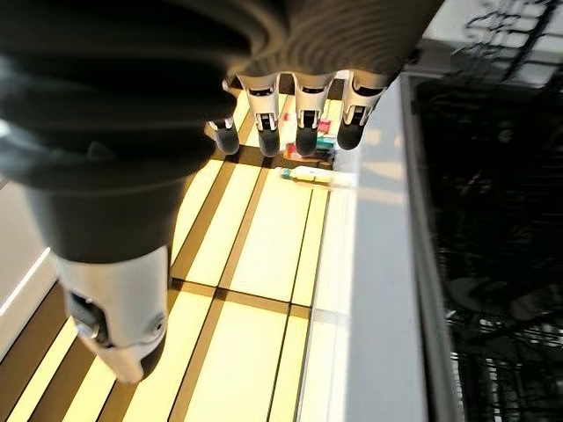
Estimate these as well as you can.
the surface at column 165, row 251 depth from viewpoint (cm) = 7.4
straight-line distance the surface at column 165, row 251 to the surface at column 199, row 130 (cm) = 3.2
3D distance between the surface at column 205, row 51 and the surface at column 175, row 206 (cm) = 3.4
